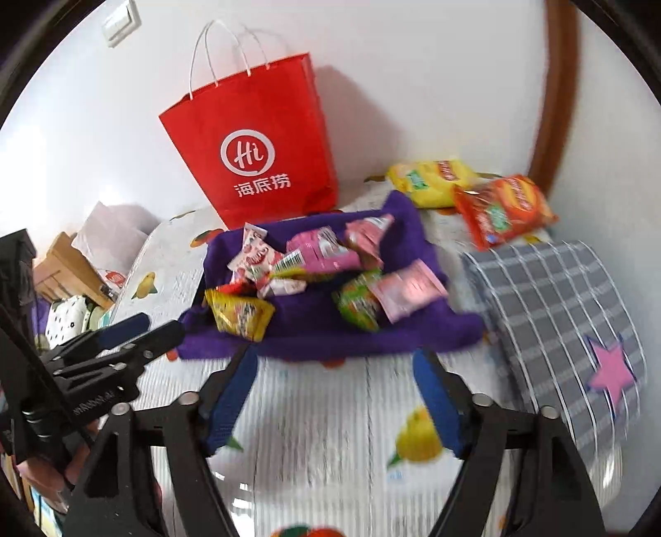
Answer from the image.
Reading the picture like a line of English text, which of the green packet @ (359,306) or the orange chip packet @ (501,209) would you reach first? The green packet.
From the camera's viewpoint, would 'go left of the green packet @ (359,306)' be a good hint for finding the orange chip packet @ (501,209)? No.
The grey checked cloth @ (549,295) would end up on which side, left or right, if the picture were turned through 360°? Right.
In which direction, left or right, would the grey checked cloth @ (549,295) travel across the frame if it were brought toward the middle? Left.
